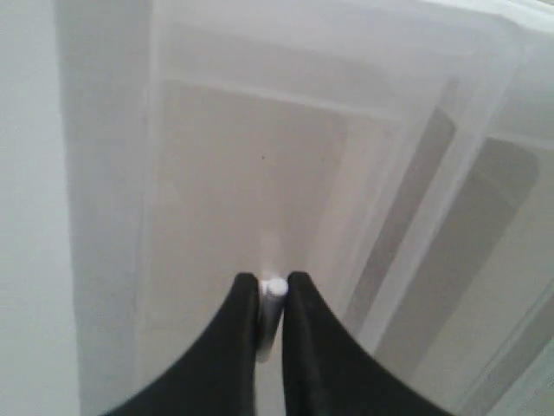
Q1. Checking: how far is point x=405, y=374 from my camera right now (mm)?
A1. 171 mm.

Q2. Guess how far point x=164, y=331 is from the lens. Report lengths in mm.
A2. 132 mm.

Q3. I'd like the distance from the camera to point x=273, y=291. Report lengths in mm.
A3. 101 mm.

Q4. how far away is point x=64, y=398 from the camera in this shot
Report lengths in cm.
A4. 14.0 cm.

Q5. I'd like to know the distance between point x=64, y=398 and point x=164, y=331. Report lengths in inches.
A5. 1.7 in.

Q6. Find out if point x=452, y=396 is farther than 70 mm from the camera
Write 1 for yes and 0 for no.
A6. 1

